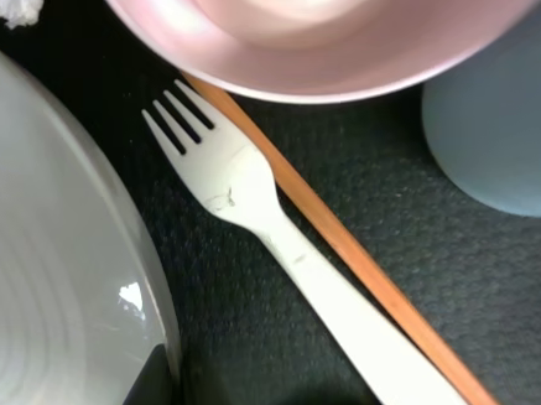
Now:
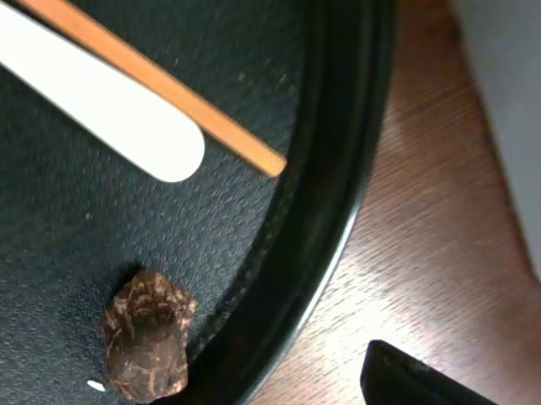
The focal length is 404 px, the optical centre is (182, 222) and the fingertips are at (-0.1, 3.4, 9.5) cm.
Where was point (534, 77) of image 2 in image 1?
out of view
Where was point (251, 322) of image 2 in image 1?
out of view
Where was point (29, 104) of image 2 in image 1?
[322, 345]
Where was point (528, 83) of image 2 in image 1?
out of view
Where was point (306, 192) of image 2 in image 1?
out of view
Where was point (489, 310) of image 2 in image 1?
out of view
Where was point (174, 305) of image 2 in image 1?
out of view
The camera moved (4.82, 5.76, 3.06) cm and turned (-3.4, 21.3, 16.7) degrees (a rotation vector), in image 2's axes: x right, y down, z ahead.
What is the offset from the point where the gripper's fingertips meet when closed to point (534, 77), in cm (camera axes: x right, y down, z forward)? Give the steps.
In image 1: out of view, so can't triangulate
Depth by eye: about 15.4 cm
Right of the camera: about 13.6 cm
Down from the camera: about -5.6 cm
Offset = (right, down, depth) - fingertips = (13.6, -5.6, 15.4) - (-0.1, 3.4, 9.5) = (13.7, -9.0, 5.9) cm
Would closing now pinch that exact spot? no
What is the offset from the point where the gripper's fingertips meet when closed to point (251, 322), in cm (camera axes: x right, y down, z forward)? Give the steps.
In image 1: out of view, so can't triangulate
Depth by eye: about 15.6 cm
Right of the camera = (x - centre x) * depth / focal length = (251 - 182) * 15.6 / 404 = 2.7 cm
Down from the camera = (y - centre y) * depth / focal length = (322 - 222) * 15.6 / 404 = 3.9 cm
Offset = (right, down, depth) - fingertips = (2.7, 3.9, 15.6) - (-0.1, 3.4, 9.5) = (2.8, 0.5, 6.1) cm
Would closing now pinch that exact spot? no
